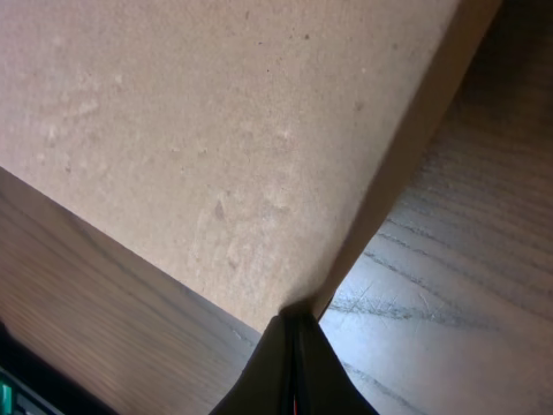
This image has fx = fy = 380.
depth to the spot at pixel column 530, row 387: 16.6 centimetres
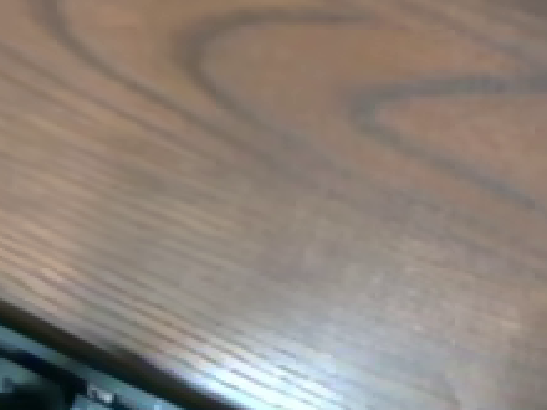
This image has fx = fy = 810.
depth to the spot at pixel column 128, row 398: 39.3 centimetres
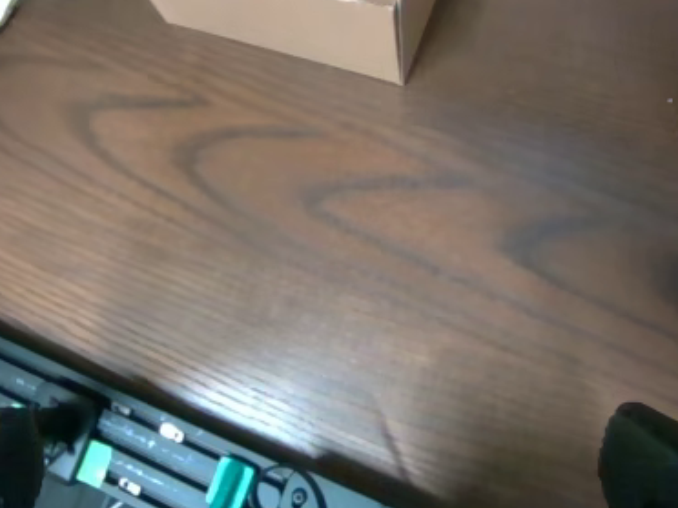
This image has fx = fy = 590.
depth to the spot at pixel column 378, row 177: 39.8 centimetres
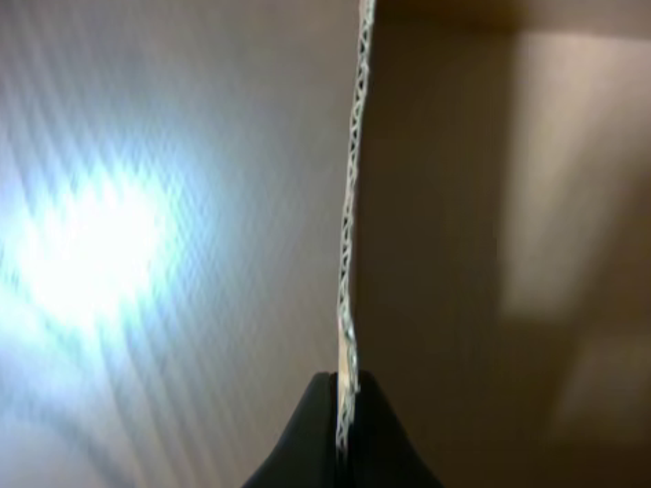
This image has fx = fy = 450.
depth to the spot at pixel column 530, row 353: 17.5 centimetres
